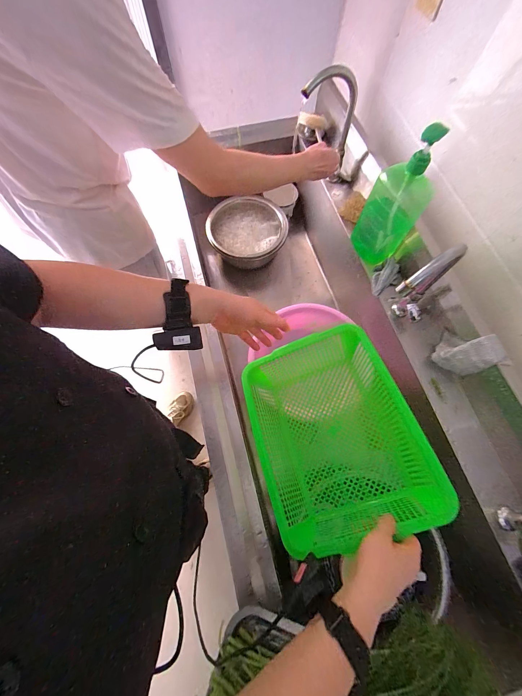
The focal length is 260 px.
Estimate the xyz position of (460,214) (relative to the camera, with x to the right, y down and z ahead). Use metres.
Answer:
(0.526, -0.352, 0.696)

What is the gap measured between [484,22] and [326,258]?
2.026 feet

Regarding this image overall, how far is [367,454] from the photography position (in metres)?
0.530

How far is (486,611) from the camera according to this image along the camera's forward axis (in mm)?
501

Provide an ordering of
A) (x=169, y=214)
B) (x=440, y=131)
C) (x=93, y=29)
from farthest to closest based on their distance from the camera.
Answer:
(x=169, y=214)
(x=440, y=131)
(x=93, y=29)

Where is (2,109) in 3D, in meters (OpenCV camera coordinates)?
(-0.366, -0.338, 0.373)

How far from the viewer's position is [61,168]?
0.462 metres

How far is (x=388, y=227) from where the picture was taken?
597 millimetres

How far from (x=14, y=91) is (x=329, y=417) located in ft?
2.375

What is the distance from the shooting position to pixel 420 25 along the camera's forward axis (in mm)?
632

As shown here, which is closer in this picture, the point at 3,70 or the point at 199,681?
the point at 3,70

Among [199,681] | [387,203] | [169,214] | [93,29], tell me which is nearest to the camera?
[93,29]

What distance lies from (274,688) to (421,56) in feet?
3.986

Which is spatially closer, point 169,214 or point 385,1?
point 169,214

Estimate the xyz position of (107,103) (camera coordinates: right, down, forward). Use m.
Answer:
(-0.205, -0.328, 0.353)

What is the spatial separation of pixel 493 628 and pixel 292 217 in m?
1.142

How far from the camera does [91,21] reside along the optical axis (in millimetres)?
285

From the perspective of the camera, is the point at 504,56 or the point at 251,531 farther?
the point at 504,56

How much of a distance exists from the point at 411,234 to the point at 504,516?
0.595 meters

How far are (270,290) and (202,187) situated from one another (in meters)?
0.489

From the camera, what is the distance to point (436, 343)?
60.1 centimetres

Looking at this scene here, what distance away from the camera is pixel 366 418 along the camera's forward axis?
54.3 cm

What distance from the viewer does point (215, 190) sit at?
515 millimetres
